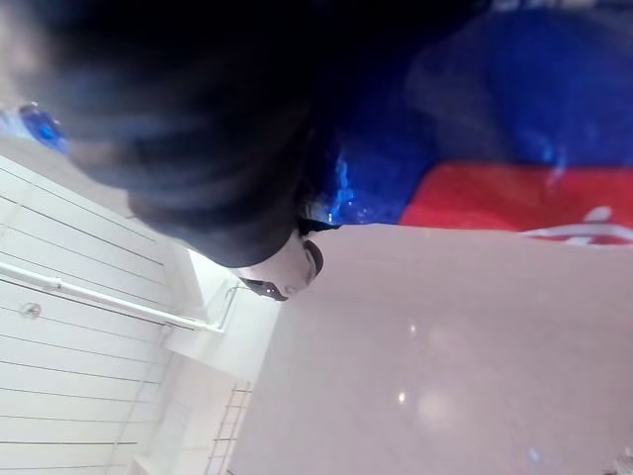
How much more remote from the camera is point <354, 416> than point <528, 362> in m?
Around 0.163 m deeper.

Give the depth of point <498, 193> relative to the camera. Measure in m.
I'd estimate 0.093 m.

At what distance from the camera does point <75, 161> appear in m?
It's 0.065 m away.

Camera-to-point <396, 63> range in m?
I'd say 0.064 m.

Of point <609, 237> and point <526, 431>, which is a longer way from the camera?
That's point <526, 431>.

Roughly how far is point <75, 161> from point <526, 431> in the actual scene in m?
About 1.386 m, straight-line.

